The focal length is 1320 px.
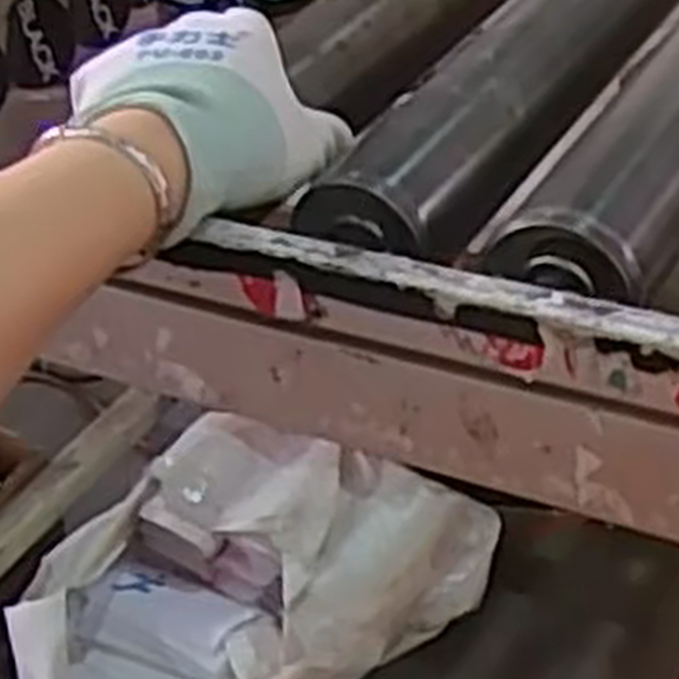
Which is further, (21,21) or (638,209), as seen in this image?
(21,21)

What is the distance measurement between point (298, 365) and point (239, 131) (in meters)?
0.087

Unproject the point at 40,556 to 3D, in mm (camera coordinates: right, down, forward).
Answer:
(-281, 205, 1236)

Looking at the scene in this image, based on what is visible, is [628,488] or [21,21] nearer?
[628,488]

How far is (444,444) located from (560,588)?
2.920 ft

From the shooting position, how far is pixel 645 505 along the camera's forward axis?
42.9 cm

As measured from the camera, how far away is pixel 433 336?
0.435 meters

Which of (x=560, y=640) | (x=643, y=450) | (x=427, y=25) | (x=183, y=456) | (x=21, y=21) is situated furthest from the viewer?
(x=183, y=456)

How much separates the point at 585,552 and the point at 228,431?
39.4 centimetres

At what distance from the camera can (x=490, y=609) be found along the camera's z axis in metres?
1.285

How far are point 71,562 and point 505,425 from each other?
865mm

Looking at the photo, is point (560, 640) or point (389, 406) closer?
point (389, 406)

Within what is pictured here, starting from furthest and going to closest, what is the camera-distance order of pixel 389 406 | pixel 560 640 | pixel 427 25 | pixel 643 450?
pixel 560 640 → pixel 427 25 → pixel 389 406 → pixel 643 450

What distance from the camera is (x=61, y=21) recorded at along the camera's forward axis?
113.7 cm

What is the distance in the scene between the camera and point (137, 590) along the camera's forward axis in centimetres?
130.6

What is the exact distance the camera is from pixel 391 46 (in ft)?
2.081

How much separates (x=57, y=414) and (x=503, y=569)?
67.9 centimetres

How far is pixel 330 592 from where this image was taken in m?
1.165

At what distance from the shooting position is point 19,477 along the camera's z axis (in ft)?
4.380

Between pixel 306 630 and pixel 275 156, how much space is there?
714mm

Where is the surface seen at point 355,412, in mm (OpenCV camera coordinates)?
(6, 26, 474)

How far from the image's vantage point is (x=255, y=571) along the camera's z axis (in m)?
1.281

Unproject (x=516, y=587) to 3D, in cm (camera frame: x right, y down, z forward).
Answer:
(17.8, 24.9, 131.4)
